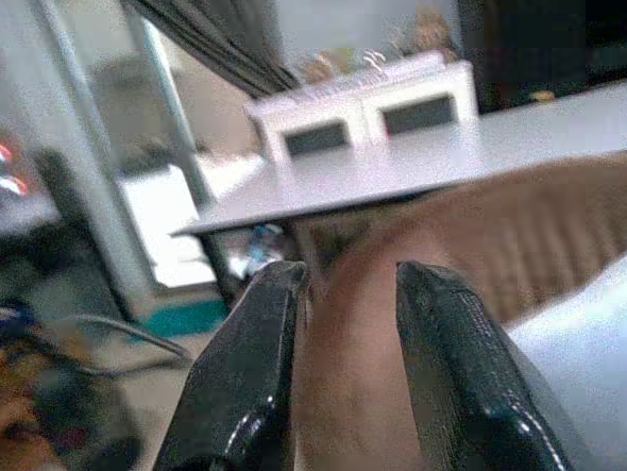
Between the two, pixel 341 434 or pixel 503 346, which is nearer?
pixel 503 346

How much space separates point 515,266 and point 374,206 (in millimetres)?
288

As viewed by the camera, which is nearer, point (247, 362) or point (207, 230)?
point (247, 362)

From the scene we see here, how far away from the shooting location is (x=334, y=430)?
524mm

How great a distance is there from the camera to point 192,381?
65mm

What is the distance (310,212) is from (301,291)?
797 mm

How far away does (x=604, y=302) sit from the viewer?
0.24 metres

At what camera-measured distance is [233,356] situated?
0.215 feet

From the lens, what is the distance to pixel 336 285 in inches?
25.06

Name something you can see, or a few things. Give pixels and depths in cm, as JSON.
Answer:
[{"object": "brown seat", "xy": [525, 245], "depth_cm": 64.6}]

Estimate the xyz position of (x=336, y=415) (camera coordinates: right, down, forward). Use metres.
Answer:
(0.029, 0.221, 0.529)

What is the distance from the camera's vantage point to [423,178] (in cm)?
86.5

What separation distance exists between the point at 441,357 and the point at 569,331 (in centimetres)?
20.5

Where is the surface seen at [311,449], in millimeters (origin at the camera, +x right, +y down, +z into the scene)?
(-1, 260, 521)

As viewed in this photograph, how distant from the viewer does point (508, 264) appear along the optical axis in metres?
0.65

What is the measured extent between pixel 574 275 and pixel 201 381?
0.69 meters

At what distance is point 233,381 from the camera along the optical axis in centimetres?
6.2

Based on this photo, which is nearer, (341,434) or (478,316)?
(478,316)
